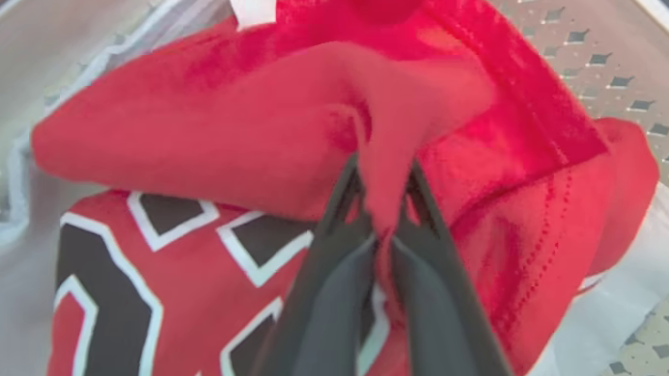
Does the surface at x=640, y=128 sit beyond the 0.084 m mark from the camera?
yes
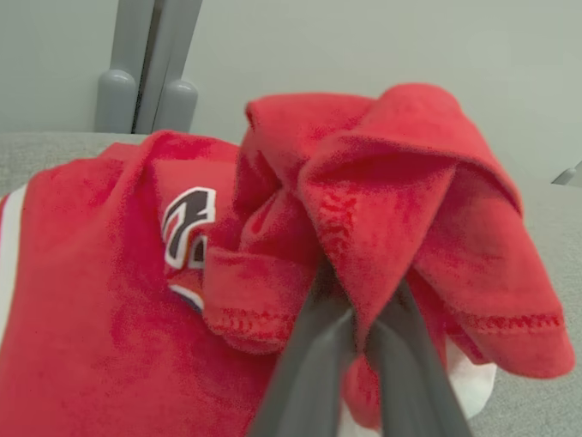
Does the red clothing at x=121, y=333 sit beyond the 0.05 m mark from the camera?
yes
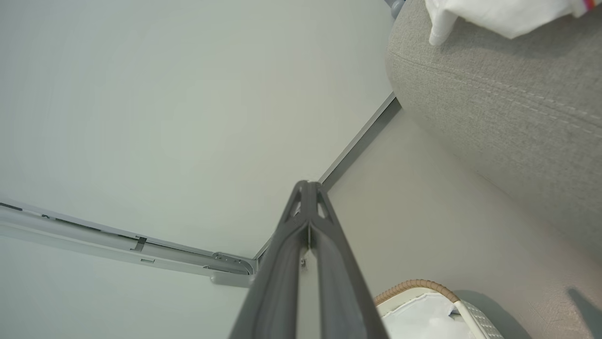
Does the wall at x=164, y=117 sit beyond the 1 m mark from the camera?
no
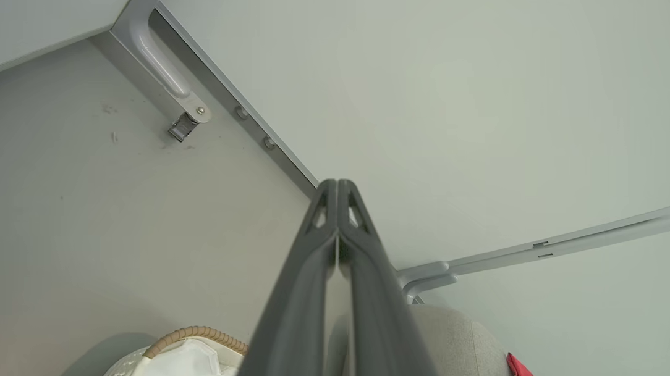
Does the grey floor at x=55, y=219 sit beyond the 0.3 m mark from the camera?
yes
